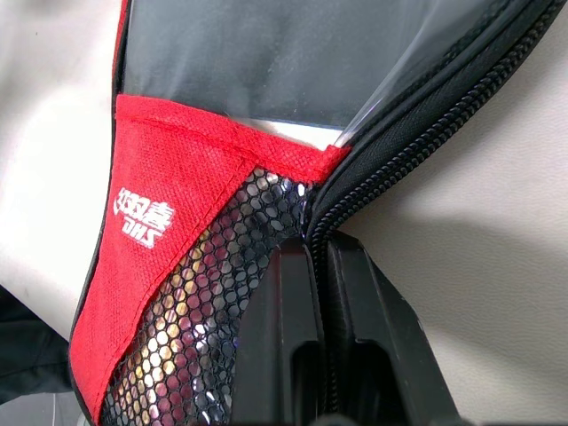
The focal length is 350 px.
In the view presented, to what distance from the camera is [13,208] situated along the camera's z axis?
221 mm

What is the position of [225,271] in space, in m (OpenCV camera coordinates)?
(-0.016, 0.017, 0.103)

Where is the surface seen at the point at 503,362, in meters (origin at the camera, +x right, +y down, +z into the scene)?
(0.057, 0.038, 0.087)

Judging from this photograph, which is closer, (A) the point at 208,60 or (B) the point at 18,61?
(A) the point at 208,60

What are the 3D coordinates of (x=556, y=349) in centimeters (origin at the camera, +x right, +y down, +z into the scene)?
(6.6, 3.2, 8.2)

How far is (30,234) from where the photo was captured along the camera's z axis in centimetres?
20.7

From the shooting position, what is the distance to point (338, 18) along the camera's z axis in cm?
9.9

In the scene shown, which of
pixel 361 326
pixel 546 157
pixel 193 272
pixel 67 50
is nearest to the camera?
pixel 361 326

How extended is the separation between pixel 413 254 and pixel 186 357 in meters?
0.074

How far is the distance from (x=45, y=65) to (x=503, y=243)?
263 millimetres

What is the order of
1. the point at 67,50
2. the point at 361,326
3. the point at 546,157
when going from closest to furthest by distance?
the point at 361,326 < the point at 546,157 < the point at 67,50

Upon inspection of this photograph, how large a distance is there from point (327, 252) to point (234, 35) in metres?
0.082

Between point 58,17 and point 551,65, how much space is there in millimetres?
259

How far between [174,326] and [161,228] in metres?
0.032

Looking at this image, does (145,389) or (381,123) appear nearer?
(381,123)

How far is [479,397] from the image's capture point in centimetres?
8.9

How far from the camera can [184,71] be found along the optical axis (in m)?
0.128

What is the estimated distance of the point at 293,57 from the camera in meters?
0.106

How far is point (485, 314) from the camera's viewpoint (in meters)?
0.089

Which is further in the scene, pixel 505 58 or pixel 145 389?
pixel 145 389

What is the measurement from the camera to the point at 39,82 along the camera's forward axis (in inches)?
8.64

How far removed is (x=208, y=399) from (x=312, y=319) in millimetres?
59

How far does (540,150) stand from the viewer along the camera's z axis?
0.278 ft
